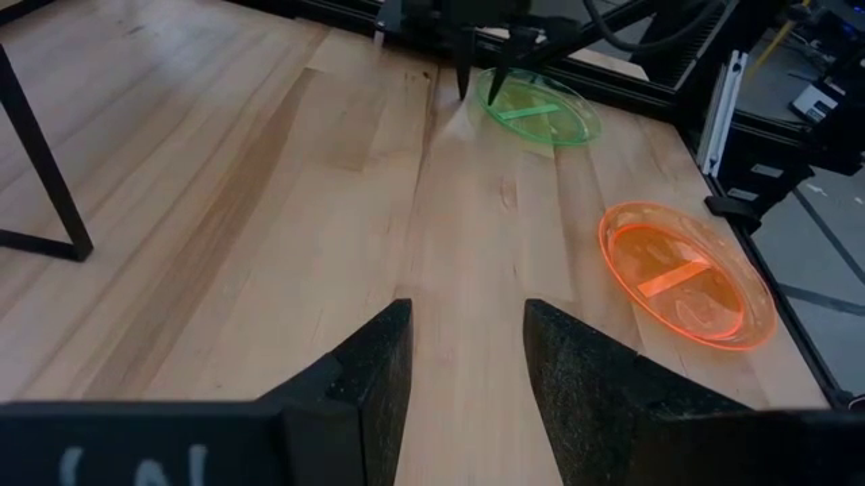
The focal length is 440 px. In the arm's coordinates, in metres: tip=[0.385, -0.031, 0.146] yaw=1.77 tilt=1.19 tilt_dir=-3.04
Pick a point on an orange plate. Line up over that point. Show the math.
Orange plate: at (692, 281)
Spot straight below the gripper: below the picture
Gap right in the picture ≈ 0.252 m
Gap up in the picture ≈ 0.193 m
Picture right, in the arm's axes = (cos(yaw), sin(yaw)) = (cos(1.77), sin(1.77)) = (-0.198, 0.980)
Picture up, in the arm's axes = (-sin(yaw), cos(yaw)) = (-0.980, -0.198)
Move = gap right · picture right + gap up · picture up = 0.252 · (-0.198, 0.980) + 0.193 · (-0.980, -0.198) = (-0.239, 0.209) m
Goal = tip + move = (0.385, -0.031) + (-0.239, 0.209) = (0.146, 0.178) m
Length of the move = √((-0.239)² + 0.209²) = 0.317 m
Already lined up (within 0.02 m)? 0.317 ≥ 0.02, so no
